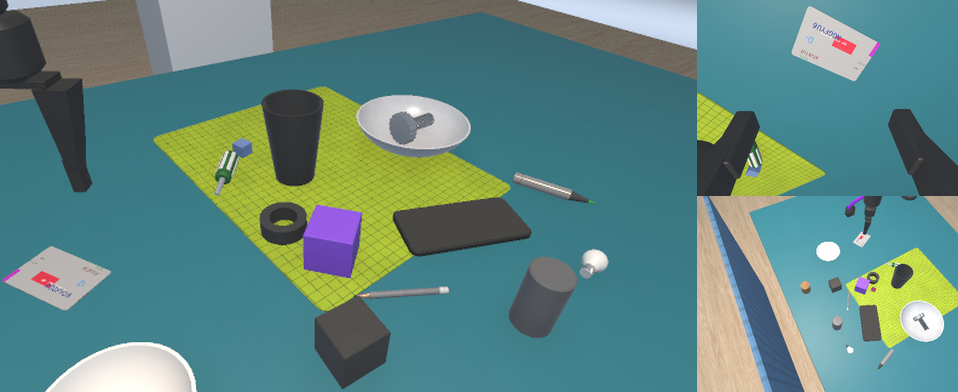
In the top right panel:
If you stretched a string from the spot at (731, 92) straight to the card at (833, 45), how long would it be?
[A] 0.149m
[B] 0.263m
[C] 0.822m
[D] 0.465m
[A]
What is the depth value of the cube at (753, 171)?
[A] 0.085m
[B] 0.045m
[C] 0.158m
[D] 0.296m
[D]
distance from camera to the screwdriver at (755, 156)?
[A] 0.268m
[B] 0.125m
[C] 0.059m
[A]
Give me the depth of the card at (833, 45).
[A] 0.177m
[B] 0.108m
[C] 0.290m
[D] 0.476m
[A]
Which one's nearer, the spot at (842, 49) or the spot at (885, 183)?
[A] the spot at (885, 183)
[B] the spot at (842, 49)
[B]
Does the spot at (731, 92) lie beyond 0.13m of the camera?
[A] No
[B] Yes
[B]
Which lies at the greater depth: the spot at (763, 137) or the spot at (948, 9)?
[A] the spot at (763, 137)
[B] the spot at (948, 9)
[A]
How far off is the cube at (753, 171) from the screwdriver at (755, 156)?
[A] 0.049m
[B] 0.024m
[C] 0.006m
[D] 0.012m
[A]
